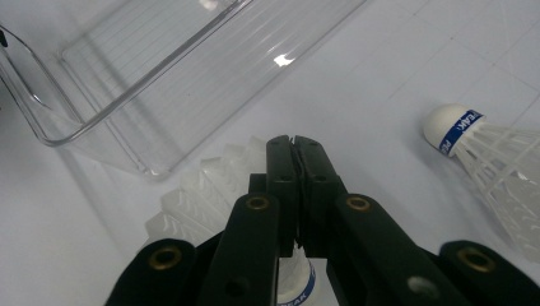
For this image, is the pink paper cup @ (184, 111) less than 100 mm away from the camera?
I don't see any pink paper cup in this image.
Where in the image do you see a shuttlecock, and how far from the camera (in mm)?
(191, 204), 167 mm
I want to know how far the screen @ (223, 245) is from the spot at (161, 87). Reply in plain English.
This photo doesn't show any screen.
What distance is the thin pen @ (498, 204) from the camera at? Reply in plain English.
This photo doesn't show any thin pen.
